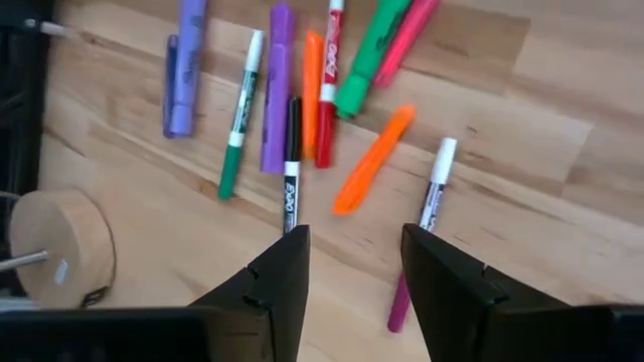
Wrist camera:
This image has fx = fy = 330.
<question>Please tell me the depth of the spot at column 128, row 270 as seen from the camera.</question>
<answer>Maybe 0.349 metres.</answer>
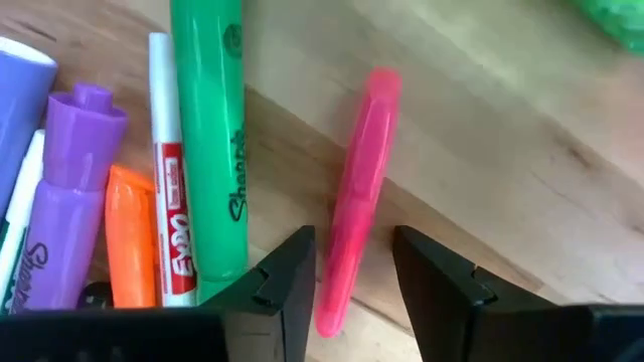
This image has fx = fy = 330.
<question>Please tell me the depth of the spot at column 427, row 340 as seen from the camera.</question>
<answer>Maybe 0.080 metres.</answer>
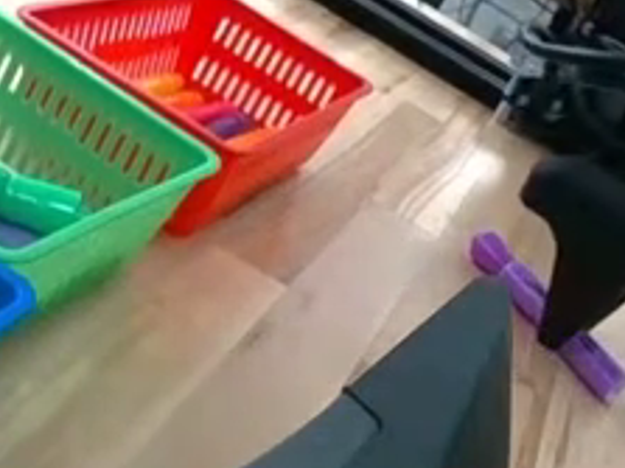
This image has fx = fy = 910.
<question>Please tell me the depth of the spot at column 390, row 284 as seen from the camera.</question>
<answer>Maybe 0.459 metres.</answer>
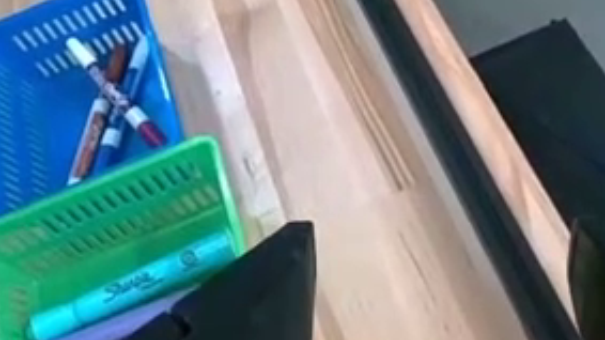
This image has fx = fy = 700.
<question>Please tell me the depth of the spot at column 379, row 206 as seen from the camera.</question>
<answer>Maybe 0.396 metres.</answer>
